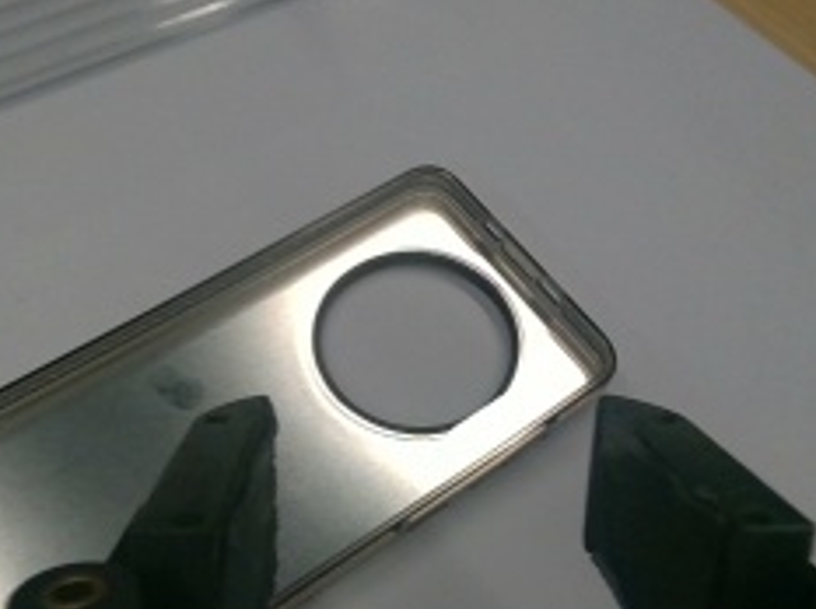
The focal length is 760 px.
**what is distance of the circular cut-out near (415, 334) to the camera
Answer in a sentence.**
The circular cut-out near (415, 334) is at a depth of 200 millimetres.

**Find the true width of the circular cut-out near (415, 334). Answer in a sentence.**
The real width of the circular cut-out near (415, 334) is roughly 50 millimetres.

